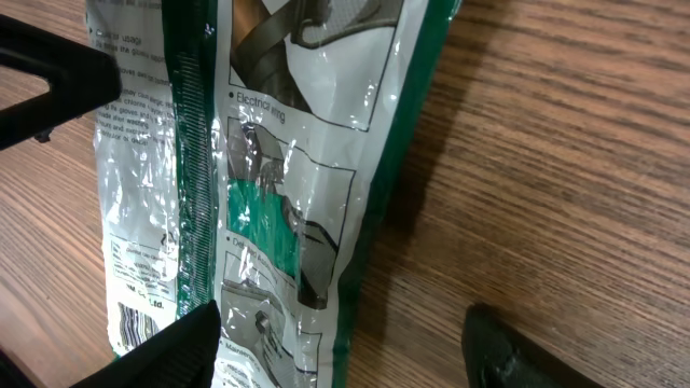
Prompt: In the wrist camera, up or down from the end effector centerline, how far is the package? Use mm.
Response: Up by 48 mm

Prompt: In this wrist-cam shot, is the package right of the fingers? (yes/no)
Response: No

Prompt: What's the remaining forward stroke to the barcode? Use mm.
Response: 50 mm

Prompt: Give me the depth of the package. Use mm.
Response: 91 mm

Prompt: what sideways move puts the gripper in line with the barcode? Use mm.
Response: Left by 96 mm

Prompt: In the wrist image, what vertical offset does the barcode have from the end effector's pointing axis? Use mm.
Response: Down by 54 mm

